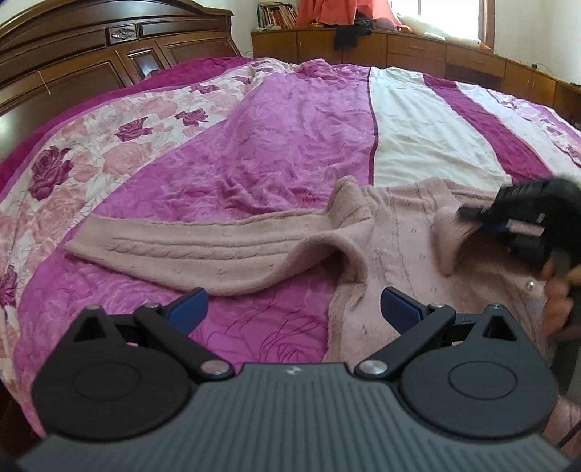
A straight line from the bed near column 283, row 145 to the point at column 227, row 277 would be 29.4 cm long.
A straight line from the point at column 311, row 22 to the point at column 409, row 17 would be 93.8 cm long.
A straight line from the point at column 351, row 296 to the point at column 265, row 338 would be 7.9 cm long.
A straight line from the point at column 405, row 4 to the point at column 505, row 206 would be 285.1 cm long.
